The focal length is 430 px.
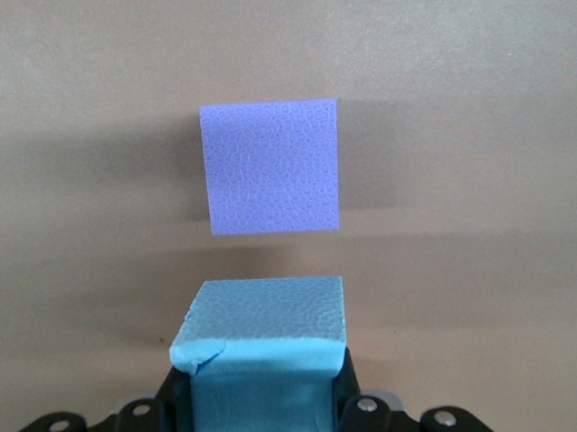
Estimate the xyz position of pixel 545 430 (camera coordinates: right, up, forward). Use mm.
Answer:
(177, -148, 291)

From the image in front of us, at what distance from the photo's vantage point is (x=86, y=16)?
0.745 ft

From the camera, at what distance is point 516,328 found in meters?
0.270

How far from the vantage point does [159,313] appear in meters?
0.274

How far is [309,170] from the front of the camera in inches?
7.28

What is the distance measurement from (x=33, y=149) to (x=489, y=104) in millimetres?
258

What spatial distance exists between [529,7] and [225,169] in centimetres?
17.9

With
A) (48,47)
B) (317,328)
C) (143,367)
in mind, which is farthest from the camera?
(143,367)

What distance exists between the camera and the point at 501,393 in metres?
0.284

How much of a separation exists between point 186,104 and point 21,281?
15.5cm

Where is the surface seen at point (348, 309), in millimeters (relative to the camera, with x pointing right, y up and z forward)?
(38, -59, 270)

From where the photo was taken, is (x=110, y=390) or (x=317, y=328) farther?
(x=110, y=390)

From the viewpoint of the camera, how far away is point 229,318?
0.151m

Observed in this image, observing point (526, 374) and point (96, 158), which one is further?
point (526, 374)

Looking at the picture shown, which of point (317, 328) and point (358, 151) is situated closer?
point (317, 328)

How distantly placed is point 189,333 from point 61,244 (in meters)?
0.162

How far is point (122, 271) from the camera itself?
0.876ft

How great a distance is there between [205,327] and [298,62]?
0.150 m

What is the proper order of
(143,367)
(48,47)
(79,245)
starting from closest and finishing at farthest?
(48,47)
(79,245)
(143,367)

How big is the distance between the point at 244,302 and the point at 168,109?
0.424 feet

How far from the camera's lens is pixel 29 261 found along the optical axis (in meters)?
0.267

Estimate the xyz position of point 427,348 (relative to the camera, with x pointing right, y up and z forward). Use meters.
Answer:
(0.090, -0.085, 0.276)

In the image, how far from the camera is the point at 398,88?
0.762ft
